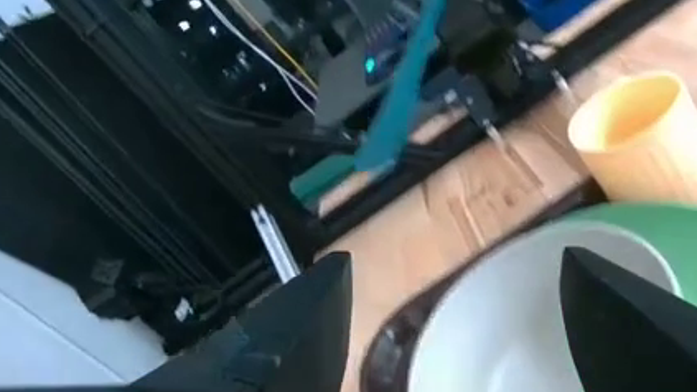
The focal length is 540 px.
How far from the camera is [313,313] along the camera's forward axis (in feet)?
0.251

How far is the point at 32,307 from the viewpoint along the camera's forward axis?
2.887 metres

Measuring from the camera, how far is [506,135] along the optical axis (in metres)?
0.668

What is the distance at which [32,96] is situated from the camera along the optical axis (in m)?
2.644

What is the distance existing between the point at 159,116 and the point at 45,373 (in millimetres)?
2843

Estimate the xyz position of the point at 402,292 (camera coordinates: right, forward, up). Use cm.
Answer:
(5.9, 56.7, -10.2)

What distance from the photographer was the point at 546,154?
576 millimetres

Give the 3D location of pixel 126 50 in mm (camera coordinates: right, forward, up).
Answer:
(-266, 664, 176)

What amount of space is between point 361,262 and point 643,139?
0.405 metres

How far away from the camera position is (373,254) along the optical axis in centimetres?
67.4

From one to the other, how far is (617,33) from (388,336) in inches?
19.18

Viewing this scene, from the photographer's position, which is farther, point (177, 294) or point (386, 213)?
point (177, 294)

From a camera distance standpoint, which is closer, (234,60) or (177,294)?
(177,294)

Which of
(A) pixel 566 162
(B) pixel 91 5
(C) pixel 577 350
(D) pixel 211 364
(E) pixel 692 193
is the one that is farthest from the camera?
(B) pixel 91 5

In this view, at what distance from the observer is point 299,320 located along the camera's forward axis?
7.5 centimetres

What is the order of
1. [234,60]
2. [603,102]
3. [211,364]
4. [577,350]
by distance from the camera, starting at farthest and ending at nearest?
[234,60]
[603,102]
[577,350]
[211,364]

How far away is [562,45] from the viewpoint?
28.41 inches

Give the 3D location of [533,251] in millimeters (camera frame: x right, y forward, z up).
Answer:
(128, 358, -38)

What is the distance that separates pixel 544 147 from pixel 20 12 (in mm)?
2851

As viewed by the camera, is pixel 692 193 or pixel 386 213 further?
pixel 386 213

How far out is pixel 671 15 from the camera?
0.613m

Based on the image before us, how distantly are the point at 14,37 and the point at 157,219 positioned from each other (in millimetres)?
1064

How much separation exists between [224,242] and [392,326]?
2.595 metres
